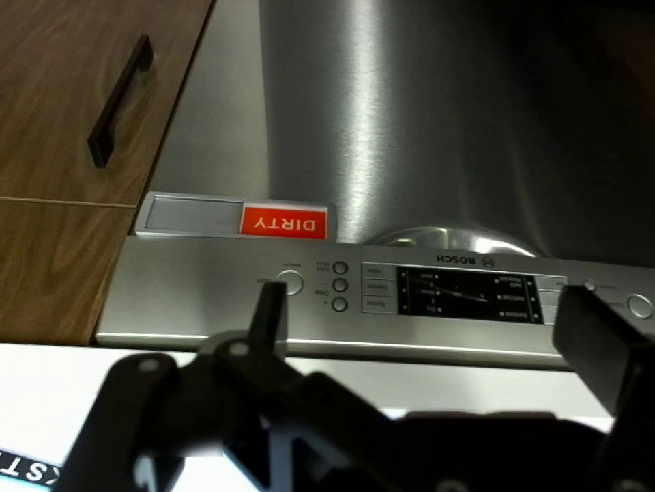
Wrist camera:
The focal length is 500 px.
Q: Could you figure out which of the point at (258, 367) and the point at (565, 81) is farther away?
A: the point at (565, 81)
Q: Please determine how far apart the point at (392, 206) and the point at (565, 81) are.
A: about 0.372 metres
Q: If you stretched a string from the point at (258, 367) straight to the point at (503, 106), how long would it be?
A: about 0.596 metres
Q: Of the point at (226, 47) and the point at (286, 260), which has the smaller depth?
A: the point at (286, 260)
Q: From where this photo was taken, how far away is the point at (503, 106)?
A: about 0.620 metres
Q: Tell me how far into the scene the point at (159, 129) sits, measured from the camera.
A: about 0.566 metres
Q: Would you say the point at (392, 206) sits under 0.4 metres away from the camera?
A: no
